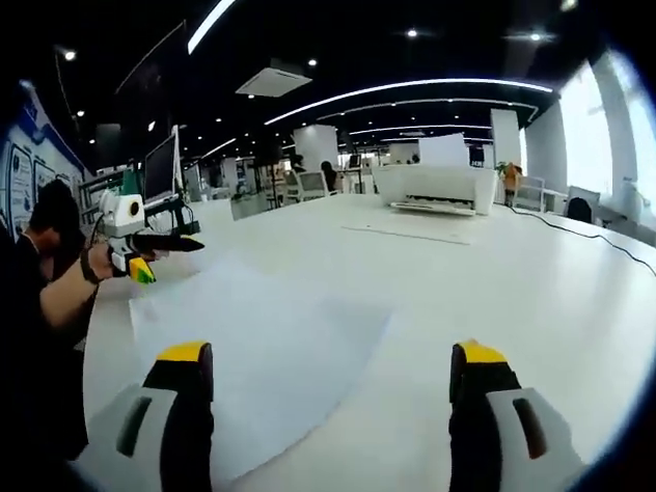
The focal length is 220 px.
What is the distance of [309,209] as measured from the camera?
0.824 meters

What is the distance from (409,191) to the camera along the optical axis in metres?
0.699

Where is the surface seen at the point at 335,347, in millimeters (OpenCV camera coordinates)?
(6, 83, 166)

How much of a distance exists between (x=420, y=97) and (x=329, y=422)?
561.7cm

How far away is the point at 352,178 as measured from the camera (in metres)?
3.736

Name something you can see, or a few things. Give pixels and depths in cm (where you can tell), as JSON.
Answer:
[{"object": "printer", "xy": [434, 188], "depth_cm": 63.8}, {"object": "loose sheet", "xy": [413, 231], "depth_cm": 44.4}, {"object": "cable", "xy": [564, 228]}]

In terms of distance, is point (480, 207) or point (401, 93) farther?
point (401, 93)

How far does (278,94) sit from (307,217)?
3666mm

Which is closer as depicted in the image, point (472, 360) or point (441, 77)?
point (472, 360)

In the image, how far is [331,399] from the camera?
0.387 feet

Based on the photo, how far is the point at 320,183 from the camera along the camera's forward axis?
118.25 inches

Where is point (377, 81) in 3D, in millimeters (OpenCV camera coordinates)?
(915, -3109, 3181)

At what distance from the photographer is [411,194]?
0.707 metres

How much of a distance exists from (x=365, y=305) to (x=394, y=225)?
1.054ft

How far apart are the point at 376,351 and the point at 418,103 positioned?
5.845 meters

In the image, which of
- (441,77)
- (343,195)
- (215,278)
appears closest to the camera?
(215,278)

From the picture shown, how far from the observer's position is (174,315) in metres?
0.215

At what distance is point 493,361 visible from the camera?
63 mm
